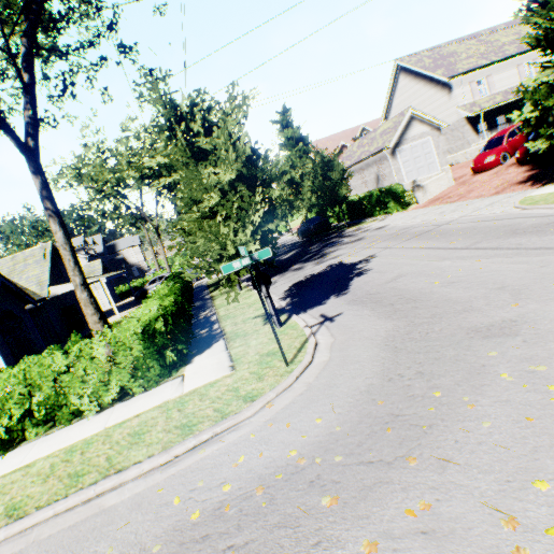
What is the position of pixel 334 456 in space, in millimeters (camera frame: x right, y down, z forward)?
(657, 2105, 4096)

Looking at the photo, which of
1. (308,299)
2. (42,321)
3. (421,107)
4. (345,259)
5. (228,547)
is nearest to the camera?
(228,547)

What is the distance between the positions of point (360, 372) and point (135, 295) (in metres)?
30.7

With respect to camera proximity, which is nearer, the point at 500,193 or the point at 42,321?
the point at 500,193

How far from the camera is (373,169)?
105ft

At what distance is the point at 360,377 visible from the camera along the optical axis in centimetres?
558

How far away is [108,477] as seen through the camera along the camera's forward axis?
17.0 feet

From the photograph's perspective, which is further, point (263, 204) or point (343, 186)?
point (343, 186)

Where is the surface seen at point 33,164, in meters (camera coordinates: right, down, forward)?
(-9.40, -4.36, 12.77)

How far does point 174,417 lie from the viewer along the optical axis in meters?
6.29

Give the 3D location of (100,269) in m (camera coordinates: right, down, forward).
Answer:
(-21.11, -0.92, 40.00)

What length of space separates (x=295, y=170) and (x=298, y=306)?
24.4 metres

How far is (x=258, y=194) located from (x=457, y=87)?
30.9 m

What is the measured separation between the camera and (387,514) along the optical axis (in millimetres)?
3178

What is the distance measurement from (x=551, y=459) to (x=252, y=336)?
691cm

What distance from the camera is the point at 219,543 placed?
3497 mm

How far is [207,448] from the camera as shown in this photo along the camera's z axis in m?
5.19

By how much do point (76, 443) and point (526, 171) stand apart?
22122mm

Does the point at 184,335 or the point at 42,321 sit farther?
the point at 42,321

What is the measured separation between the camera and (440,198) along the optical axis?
2249 cm

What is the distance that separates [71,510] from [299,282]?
35.3ft

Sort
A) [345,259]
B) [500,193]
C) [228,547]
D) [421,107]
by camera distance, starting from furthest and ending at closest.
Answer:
1. [421,107]
2. [500,193]
3. [345,259]
4. [228,547]

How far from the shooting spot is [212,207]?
8553 mm
